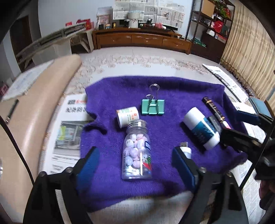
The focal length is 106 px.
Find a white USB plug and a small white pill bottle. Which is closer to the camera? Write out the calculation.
White USB plug: pixel (186, 150), depth ≈ 13.6 cm
Small white pill bottle: pixel (128, 116), depth ≈ 15.6 cm
Compare the depths: 13.6 < 15.6
Closer: white USB plug
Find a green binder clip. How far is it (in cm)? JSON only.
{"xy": [153, 107], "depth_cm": 18.9}
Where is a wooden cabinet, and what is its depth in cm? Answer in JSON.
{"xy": [141, 38], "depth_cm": 142.5}
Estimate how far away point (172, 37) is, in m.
1.409
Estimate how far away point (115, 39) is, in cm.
141.1
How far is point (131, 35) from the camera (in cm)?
137.9
